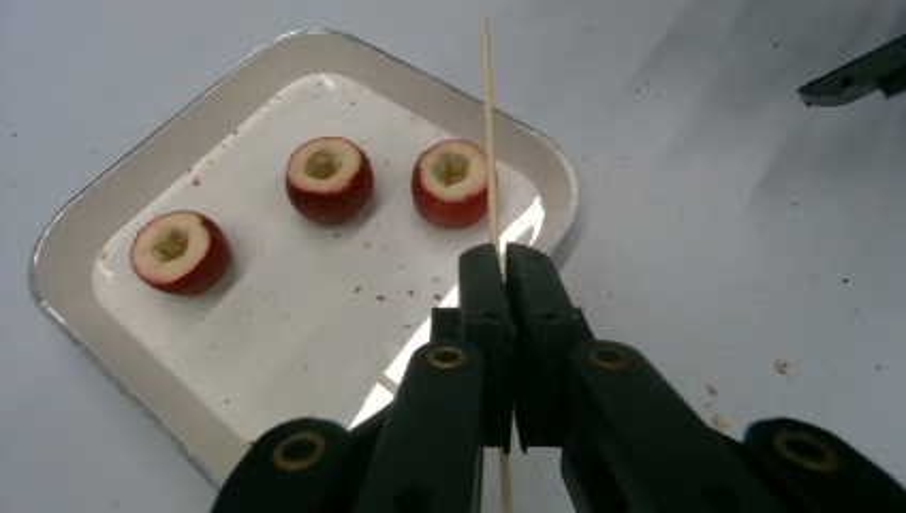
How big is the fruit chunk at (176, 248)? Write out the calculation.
Physical size ≈ 3.0 cm
Opposite edges: (149, 222), (213, 285)
Size in the image = √((213 − 149)² + (285 − 222)²) = 90 px
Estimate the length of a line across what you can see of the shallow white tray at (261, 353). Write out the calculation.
Physical size ≈ 15.0 cm
Opposite edges: (131, 396), (448, 88)
Size in the image = √((448 − 131)² + (396 − 88)²) = 442 px
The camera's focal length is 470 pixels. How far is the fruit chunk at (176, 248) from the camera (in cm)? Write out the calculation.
Distance from the camera = focal length × physical size / size in the image = 470 × 3.0 / 90 = 15.7 cm
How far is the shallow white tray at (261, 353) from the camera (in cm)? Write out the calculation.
Distance from the camera = focal length × physical size / size in the image = 470 × 15.0 / 442 = 16.0 cm
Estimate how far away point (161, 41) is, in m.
0.229
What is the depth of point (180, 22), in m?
0.235
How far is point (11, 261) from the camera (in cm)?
17.8
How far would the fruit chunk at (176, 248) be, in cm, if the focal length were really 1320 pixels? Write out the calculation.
Distance from the camera = focal length × physical size / size in the image = 1320 × 3.0 / 90 = 44.0 cm
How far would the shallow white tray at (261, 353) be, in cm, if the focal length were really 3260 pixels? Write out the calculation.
Distance from the camera = focal length × physical size / size in the image = 3260 × 15.0 / 442 = 110.6 cm
